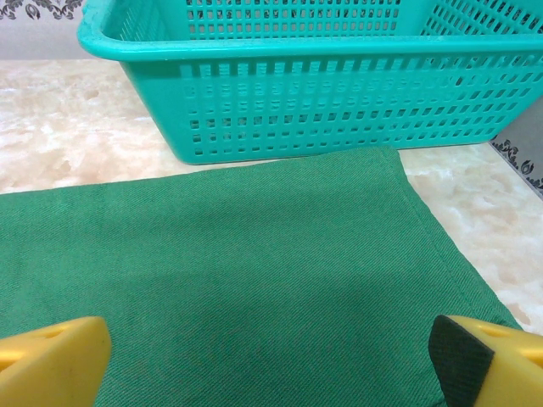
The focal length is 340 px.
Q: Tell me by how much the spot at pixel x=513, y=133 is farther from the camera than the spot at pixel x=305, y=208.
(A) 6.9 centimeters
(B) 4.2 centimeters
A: (A)
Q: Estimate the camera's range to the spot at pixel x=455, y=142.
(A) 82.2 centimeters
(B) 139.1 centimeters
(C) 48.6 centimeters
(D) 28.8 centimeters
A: (D)
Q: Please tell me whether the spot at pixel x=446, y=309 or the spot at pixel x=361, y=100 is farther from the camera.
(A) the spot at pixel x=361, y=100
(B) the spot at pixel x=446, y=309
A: (A)
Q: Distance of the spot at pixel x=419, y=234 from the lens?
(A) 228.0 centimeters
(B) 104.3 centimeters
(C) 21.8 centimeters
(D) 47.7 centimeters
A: (C)
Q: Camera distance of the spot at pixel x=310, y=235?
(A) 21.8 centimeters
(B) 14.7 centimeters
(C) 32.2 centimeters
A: (A)
